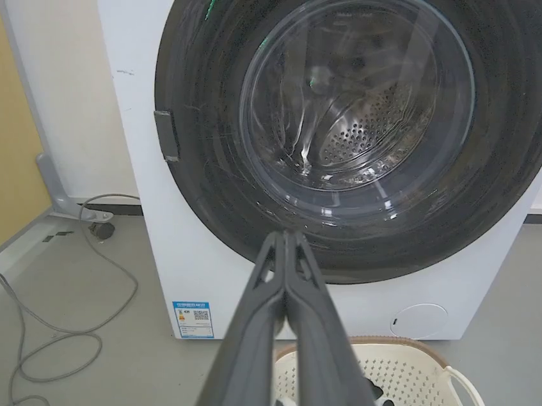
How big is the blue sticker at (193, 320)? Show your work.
Physical size ≈ 6.8 cm
Edges: (176, 320), (211, 320)
Size in the image = 211 − 176 = 35 px
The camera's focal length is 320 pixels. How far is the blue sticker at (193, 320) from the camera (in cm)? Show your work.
Distance from the camera = focal length × physical size ÷ size in the image = 320 × 6.8 ÷ 35 = 62.2 cm
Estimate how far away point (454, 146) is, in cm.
44.2
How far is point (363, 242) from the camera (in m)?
0.485
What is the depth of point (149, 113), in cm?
39.6
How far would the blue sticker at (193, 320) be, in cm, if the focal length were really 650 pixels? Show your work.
Distance from the camera = focal length × physical size ÷ size in the image = 650 × 6.8 ÷ 35 = 126.3 cm
